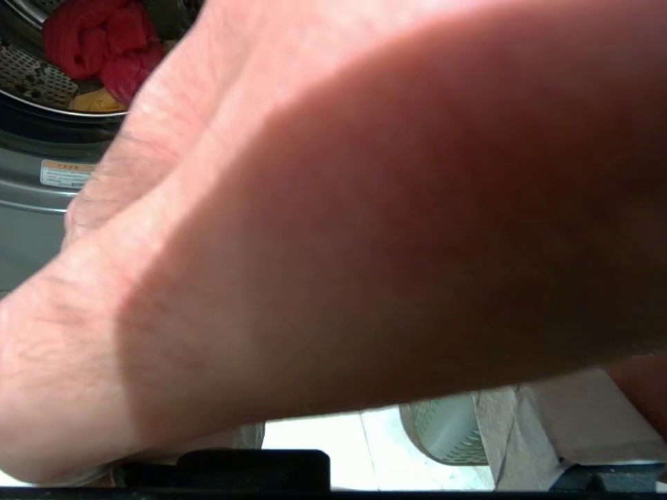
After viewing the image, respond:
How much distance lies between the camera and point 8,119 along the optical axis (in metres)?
0.556

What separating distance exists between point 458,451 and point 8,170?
71.2 centimetres

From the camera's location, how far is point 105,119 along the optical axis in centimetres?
64.5

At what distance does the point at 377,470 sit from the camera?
2.249 feet

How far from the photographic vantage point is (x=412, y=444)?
0.714 meters

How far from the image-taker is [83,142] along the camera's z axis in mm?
581

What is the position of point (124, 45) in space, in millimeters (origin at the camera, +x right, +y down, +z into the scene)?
(-315, -307, 670)

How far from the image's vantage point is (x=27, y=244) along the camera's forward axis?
24.65 inches

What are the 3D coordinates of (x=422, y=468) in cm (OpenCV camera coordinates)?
(13.6, 33.6, 69.1)

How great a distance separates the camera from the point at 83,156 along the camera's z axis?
0.585 meters

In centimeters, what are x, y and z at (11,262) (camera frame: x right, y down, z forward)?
(-47.3, 1.9, 64.5)

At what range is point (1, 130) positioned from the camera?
0.531m

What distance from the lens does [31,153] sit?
0.563 meters

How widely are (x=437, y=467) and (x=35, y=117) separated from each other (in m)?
0.765

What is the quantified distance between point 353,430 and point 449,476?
15.8cm
